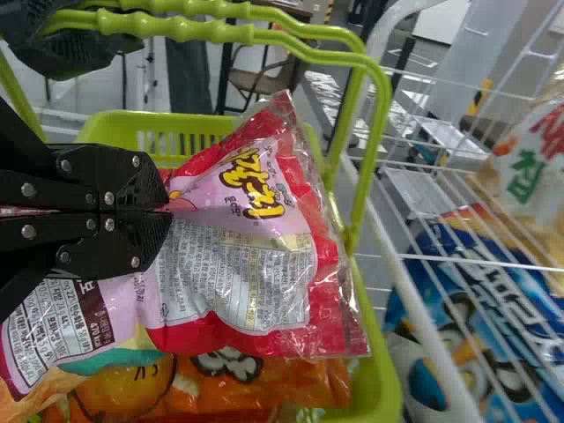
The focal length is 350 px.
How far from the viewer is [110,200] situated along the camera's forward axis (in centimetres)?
13.8

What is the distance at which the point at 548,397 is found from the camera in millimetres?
282

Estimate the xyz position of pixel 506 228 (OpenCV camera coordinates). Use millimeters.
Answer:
(238, 21, 372)

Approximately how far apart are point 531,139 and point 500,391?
24.3cm

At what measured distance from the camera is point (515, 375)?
30.3 centimetres

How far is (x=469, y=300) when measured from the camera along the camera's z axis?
1.174ft

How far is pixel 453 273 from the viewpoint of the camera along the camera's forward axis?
0.376 m

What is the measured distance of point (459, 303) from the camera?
0.365 m

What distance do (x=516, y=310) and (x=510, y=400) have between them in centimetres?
7.9

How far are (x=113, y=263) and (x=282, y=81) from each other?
2.150m

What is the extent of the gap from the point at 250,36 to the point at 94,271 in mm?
141

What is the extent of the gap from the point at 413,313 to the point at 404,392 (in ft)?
0.700

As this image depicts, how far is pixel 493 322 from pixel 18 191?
38.4 centimetres

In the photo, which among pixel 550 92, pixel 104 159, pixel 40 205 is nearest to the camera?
pixel 40 205

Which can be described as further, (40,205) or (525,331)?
(525,331)

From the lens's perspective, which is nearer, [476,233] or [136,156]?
[136,156]

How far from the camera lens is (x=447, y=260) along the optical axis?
27.9 cm

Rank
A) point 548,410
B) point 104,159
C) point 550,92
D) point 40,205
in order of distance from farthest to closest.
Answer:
1. point 550,92
2. point 548,410
3. point 104,159
4. point 40,205

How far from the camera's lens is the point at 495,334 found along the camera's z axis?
0.321 m

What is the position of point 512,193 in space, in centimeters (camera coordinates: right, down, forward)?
(24.2, -1.7, 36.9)

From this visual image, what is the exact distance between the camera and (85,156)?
0.407 feet

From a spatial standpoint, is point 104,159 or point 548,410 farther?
point 548,410

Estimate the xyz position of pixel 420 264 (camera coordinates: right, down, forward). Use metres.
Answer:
(0.161, 0.067, 0.415)
